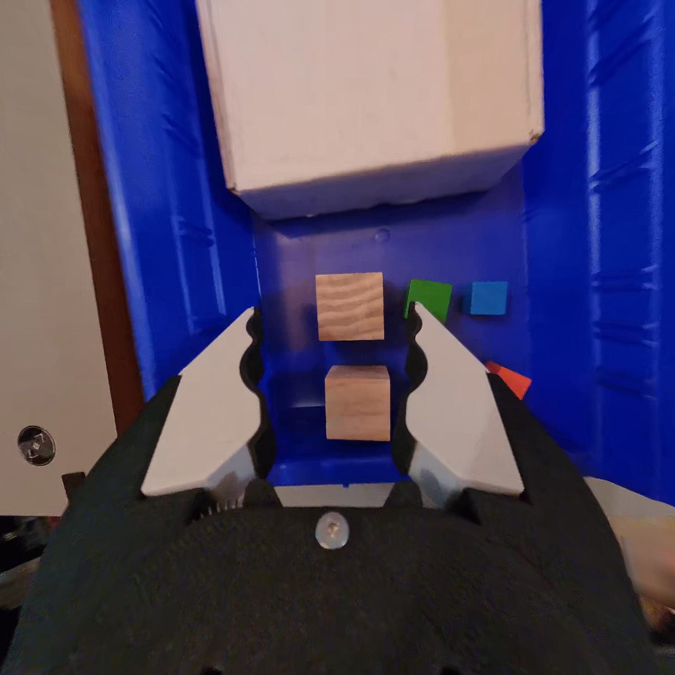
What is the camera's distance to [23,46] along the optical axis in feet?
0.66

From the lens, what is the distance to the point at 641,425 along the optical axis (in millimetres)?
124

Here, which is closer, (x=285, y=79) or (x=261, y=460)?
(x=261, y=460)

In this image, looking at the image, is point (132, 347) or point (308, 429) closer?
point (308, 429)

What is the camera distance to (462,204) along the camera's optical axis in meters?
0.19

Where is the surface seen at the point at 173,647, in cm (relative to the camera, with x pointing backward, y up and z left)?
(-3.8, -4.2, 2.2)

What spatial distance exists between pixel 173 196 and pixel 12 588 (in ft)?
1.75

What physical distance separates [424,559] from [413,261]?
0.18 meters

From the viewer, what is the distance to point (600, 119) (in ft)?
0.42

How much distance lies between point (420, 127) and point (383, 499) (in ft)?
0.79

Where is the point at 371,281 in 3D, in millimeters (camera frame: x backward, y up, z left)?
(-159, 31, -19)

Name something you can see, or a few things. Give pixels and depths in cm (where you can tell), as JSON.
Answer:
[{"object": "green cube", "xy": [431, 296], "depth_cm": 17.3}, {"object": "blue bin", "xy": [164, 219], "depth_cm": 12.5}, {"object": "shut white mailer box", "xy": [365, 102], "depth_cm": 13.7}, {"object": "blue cube", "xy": [488, 297], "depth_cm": 17.2}, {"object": "red cube", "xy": [509, 378]}]

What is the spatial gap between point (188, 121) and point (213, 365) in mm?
134

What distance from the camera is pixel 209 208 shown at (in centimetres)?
15.5

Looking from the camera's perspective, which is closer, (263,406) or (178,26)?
(263,406)

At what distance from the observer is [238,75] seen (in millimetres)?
141

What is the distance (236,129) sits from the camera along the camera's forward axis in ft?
0.47

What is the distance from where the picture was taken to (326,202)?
0.17 m
